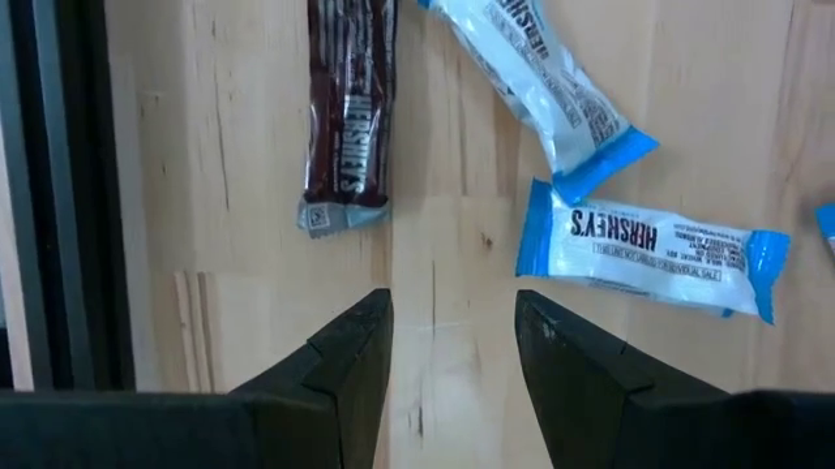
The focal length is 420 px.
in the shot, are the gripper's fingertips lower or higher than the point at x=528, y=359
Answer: In the shot, the gripper's fingertips appear higher than the point at x=528, y=359.
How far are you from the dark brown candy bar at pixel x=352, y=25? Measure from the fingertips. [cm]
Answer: Estimated at 9.1 cm.
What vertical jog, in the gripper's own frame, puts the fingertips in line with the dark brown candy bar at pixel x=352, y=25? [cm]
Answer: Shift 7.3 cm up.
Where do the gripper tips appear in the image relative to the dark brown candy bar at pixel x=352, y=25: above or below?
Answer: In the image, the gripper tips are below the dark brown candy bar at pixel x=352, y=25.
